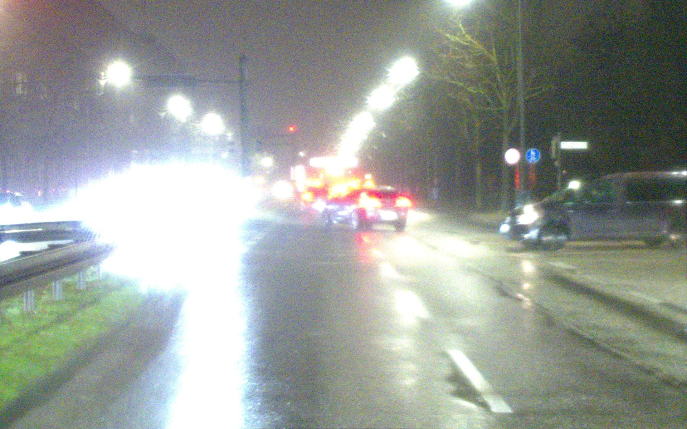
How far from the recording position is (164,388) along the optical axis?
31.2 ft

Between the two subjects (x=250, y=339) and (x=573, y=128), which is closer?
(x=250, y=339)

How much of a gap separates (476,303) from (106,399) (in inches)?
316

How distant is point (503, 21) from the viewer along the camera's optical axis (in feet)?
186

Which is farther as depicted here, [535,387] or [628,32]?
[628,32]

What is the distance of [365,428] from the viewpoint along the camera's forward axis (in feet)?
26.2

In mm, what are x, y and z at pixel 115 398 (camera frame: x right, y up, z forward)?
(-1644, -1365, 8919)

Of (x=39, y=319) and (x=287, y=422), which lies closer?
(x=287, y=422)

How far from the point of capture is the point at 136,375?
1004 centimetres

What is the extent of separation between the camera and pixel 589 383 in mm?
9709

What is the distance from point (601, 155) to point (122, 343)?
3636 cm

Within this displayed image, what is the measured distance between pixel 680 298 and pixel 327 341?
6.46 meters

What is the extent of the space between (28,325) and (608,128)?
37.2m

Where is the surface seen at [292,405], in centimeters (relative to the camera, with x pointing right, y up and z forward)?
(-35, -139, 881)

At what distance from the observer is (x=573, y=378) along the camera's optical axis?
33.1 feet

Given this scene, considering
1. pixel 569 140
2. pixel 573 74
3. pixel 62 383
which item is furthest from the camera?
pixel 573 74

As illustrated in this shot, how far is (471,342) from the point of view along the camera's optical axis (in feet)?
40.9

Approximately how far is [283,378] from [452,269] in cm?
1224

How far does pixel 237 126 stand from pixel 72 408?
3367 centimetres

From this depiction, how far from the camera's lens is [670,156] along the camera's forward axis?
61.9m

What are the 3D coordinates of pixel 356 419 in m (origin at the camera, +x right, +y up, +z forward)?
(0.10, -1.40, 8.27)

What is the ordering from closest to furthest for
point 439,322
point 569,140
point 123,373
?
1. point 123,373
2. point 439,322
3. point 569,140

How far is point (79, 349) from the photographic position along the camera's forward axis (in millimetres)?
10487
